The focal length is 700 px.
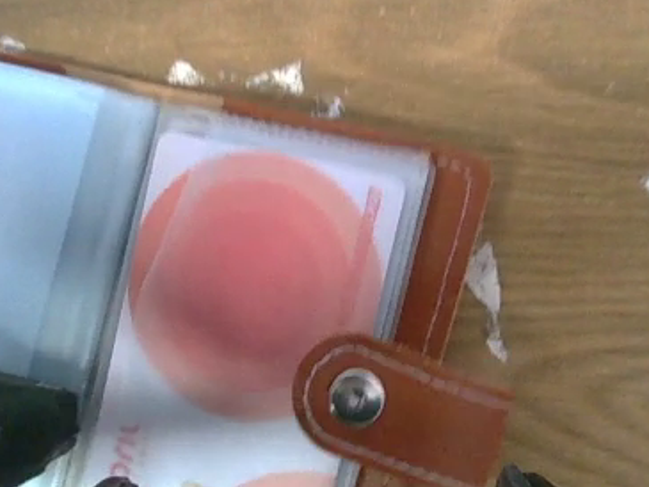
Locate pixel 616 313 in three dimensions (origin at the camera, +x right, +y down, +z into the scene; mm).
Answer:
(55, 13, 130)

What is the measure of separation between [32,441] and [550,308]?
4.34 inches

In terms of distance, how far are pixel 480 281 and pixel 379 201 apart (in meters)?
0.026

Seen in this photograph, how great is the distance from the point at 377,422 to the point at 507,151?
0.192 ft

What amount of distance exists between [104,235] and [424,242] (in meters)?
0.069

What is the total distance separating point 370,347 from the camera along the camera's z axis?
119 mm

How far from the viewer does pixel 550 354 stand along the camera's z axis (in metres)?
0.132

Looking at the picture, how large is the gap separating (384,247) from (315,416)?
0.035 m

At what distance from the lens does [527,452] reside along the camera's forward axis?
132mm

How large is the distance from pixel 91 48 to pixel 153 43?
1.7 centimetres

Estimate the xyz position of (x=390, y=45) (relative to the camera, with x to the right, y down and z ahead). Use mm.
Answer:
(14, -41, 146)

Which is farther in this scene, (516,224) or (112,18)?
(112,18)

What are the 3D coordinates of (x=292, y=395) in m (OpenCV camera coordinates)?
(-0.006, 0.027, 0.122)

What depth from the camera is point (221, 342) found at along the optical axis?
0.459 feet

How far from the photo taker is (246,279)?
0.139m

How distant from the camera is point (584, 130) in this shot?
13.4 centimetres

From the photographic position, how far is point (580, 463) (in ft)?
0.424

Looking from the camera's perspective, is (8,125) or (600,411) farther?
(8,125)

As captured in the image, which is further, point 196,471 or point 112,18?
point 112,18

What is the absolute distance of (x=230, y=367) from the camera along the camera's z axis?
0.139 m

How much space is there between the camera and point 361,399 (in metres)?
0.119
